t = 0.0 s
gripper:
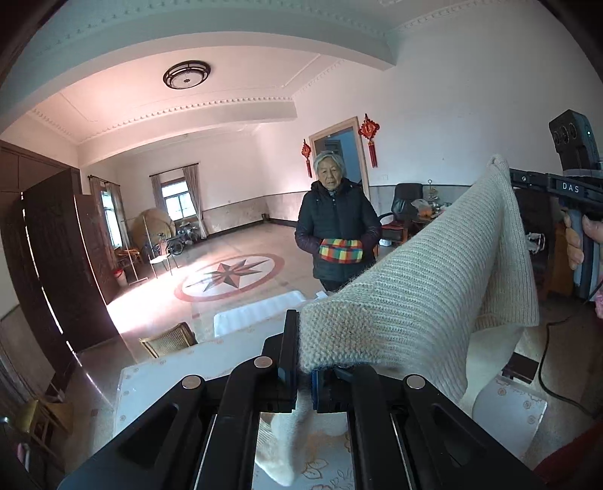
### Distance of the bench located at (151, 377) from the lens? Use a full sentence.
From the lens, the bench located at (151, 377) is about 0.6 m away.

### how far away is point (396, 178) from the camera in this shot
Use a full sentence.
From where the picture was taken, point (396, 178) is about 3.4 m away.

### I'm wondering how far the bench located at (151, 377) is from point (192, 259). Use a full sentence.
From point (192, 259) to the bench located at (151, 377) it is 5.0 m.

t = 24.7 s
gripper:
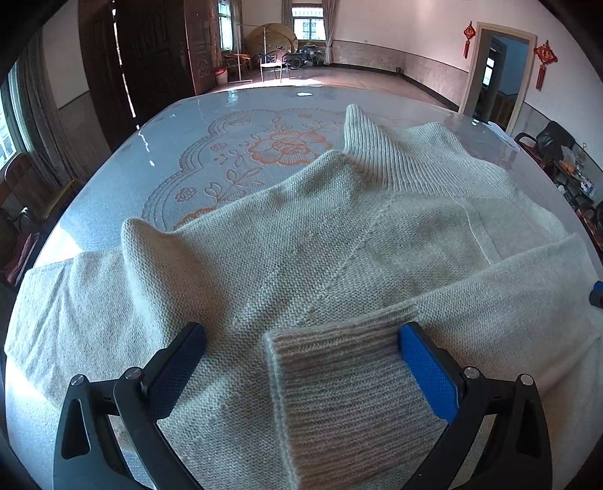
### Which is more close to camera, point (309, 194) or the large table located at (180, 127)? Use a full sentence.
Between point (309, 194) and the large table located at (180, 127), the one closer to the camera is point (309, 194).

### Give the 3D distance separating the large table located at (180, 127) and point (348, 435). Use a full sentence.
The distance separating the large table located at (180, 127) and point (348, 435) is roughly 0.4 m.

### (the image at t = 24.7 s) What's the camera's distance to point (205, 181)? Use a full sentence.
Seen from the camera, point (205, 181) lies at a depth of 0.2 m.

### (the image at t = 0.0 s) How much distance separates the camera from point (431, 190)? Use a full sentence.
Seen from the camera, point (431, 190) lies at a depth of 2.9 m.

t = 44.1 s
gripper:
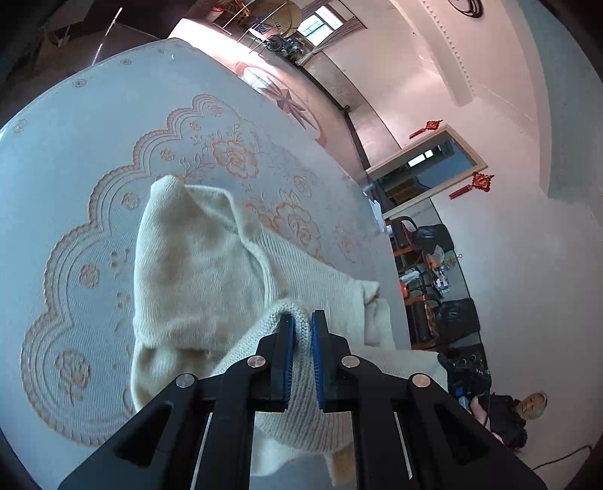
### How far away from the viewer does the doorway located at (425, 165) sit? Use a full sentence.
The doorway located at (425, 165) has a depth from the camera of 4.0 m.

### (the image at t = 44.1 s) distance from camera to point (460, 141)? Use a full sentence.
Looking through the camera, point (460, 141) is about 3.2 m away.

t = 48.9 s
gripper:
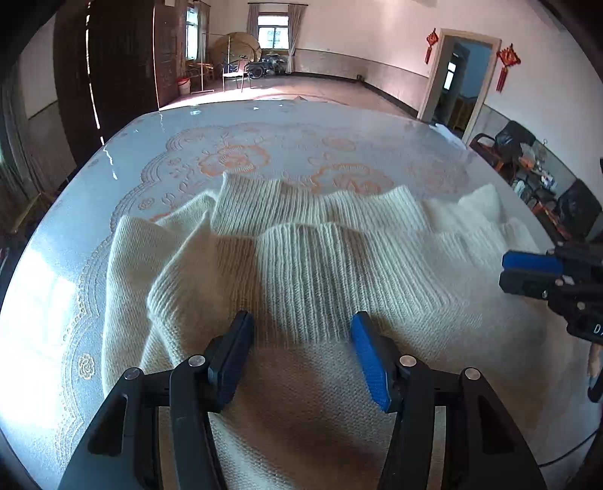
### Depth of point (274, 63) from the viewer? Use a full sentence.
Seen from the camera, point (274, 63) lies at a depth of 4.6 m.

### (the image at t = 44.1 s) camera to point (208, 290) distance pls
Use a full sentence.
From where the picture was taken, point (208, 290) is about 0.2 m away.

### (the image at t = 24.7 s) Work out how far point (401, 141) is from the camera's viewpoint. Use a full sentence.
Looking through the camera, point (401, 141) is about 0.3 m away.

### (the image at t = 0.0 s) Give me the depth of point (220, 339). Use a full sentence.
The range from the camera to point (220, 339) is 0.8 m.

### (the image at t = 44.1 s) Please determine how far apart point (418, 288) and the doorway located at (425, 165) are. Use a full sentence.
As the crow flies, point (418, 288) to the doorway located at (425, 165) is 2.8 m.

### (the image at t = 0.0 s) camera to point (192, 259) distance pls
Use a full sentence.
From where the picture was taken, point (192, 259) is about 5.1 m away.

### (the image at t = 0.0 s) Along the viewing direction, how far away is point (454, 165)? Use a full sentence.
The depth of point (454, 165) is 2.4 m.

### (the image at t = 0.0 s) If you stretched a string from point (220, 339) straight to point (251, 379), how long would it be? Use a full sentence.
As the crow flies, point (220, 339) to point (251, 379) is 0.9 m.

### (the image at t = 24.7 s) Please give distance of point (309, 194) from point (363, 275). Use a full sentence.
Going straight from point (309, 194) to point (363, 275) covers 0.1 m.

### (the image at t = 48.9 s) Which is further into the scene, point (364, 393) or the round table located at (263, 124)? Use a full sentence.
Depth comparison of point (364, 393) and the round table located at (263, 124): the farther is the round table located at (263, 124).

